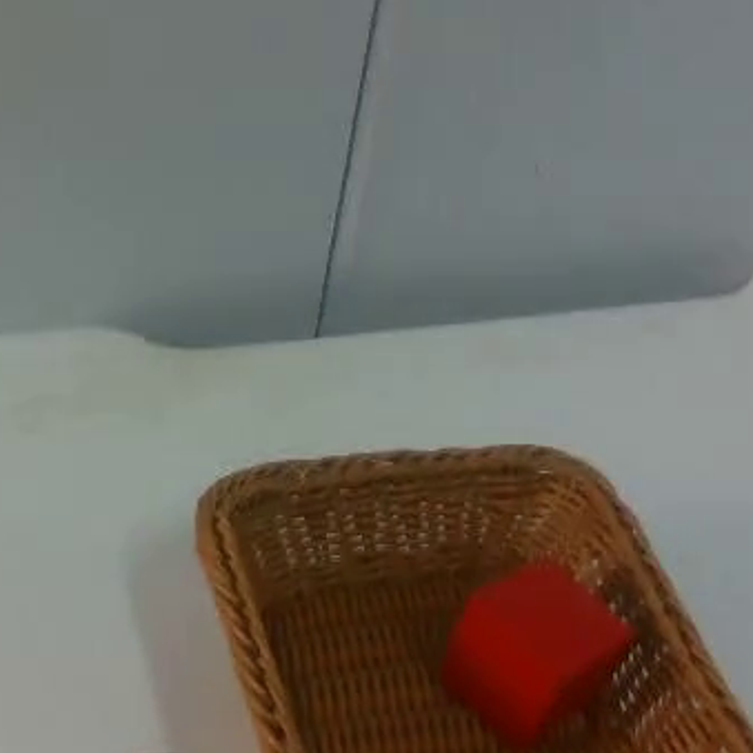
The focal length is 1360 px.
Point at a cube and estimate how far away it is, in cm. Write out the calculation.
Pixel: (538, 645)
Endpoints: (476, 710), (583, 588)
Apparent span = sqrt((583 - 476)**2 + (710 - 588)**2) = 162 px
Real span ~ 6.7 cm
Depth = focal length * real span / apparent span = 1360 * 6.7 / 162 = 56.2 cm
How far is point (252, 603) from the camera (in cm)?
54.6
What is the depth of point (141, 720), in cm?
58.2
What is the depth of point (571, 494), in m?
0.621
